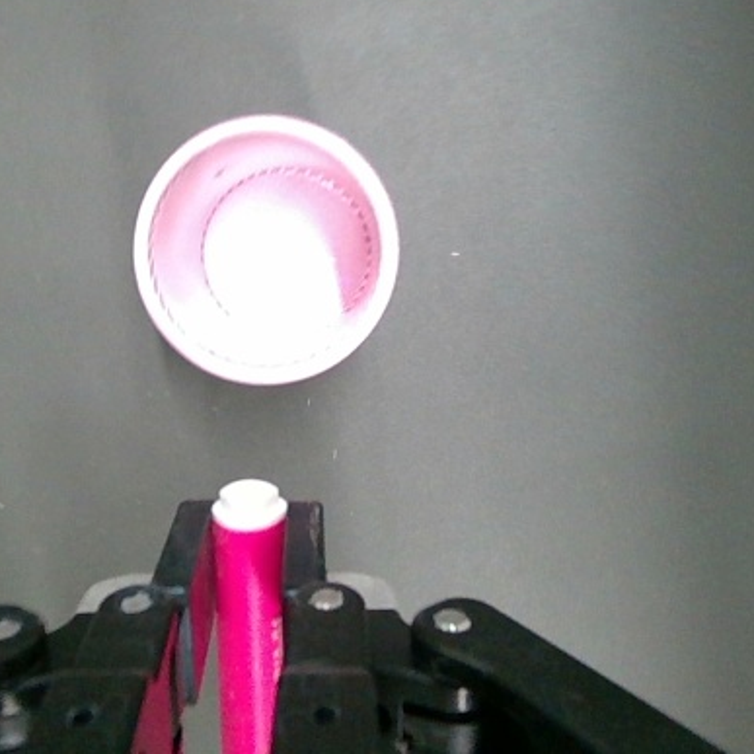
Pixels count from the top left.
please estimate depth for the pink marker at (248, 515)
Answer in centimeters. It's roughly 14.5 cm from the lens.
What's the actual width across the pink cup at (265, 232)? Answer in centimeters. Roughly 8.9 cm.
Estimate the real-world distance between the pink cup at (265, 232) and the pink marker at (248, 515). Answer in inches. Around 8.5 in.
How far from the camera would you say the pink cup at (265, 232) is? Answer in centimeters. Its depth is about 34.9 cm.
